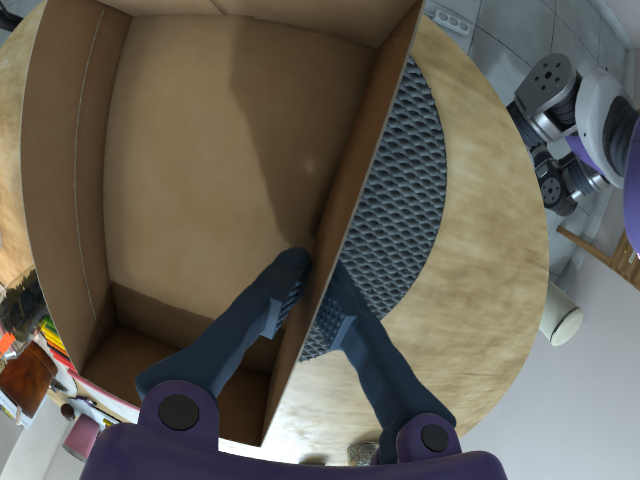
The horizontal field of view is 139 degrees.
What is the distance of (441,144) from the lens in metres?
0.16

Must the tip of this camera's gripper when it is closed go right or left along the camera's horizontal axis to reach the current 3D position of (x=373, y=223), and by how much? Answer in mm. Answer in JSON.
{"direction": "right", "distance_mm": 45}

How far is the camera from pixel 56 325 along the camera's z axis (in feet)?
0.33

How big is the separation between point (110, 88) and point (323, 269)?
16.6 cm

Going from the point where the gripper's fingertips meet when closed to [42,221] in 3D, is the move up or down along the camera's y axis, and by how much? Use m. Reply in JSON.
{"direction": "up", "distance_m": 0.027}

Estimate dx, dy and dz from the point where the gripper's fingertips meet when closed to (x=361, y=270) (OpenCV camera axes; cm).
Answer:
(3.9, 0.6, 6.9)

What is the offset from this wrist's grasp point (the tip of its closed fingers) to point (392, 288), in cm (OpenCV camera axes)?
(6.6, 2.3, 7.6)

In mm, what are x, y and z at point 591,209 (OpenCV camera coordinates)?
(1666, -187, 991)

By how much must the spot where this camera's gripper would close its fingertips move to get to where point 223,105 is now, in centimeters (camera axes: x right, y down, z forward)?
(-4.4, -8.8, -1.6)

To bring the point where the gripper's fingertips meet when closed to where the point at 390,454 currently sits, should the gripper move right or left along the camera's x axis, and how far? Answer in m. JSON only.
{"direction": "right", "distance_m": 0.026}

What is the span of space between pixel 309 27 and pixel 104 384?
0.27 m

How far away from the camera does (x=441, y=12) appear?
628 mm

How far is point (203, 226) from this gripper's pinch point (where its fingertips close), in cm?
6.9

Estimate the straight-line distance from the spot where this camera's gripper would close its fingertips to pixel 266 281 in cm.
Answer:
3.6

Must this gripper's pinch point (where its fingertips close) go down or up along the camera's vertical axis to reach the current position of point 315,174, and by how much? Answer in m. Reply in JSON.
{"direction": "up", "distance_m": 0.052}

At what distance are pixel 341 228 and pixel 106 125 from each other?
0.16 m

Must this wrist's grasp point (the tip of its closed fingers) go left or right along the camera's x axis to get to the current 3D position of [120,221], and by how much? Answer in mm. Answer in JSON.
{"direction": "left", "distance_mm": 131}

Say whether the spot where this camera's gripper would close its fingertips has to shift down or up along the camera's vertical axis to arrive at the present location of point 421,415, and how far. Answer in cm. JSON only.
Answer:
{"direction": "down", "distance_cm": 3.2}

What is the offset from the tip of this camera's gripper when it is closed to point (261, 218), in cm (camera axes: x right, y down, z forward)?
(-2.7, -2.9, 1.0)

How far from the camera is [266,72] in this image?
0.370 ft
